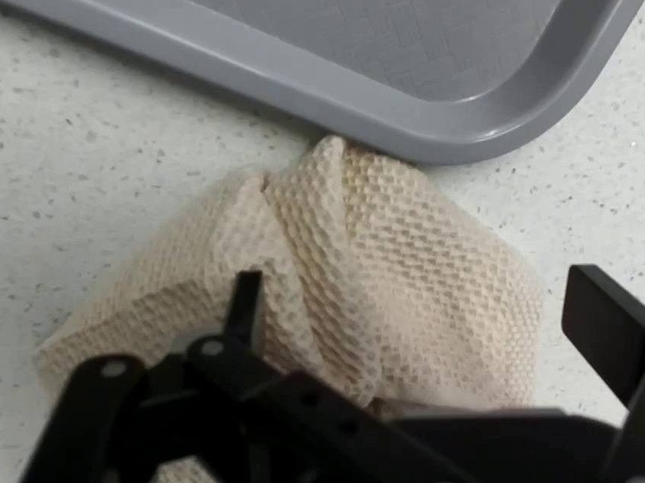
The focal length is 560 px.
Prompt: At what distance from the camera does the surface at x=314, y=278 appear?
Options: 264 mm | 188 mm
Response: 188 mm

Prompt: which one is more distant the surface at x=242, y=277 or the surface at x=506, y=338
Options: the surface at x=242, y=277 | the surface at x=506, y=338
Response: the surface at x=506, y=338

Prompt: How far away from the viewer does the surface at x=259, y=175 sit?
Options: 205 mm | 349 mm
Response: 205 mm

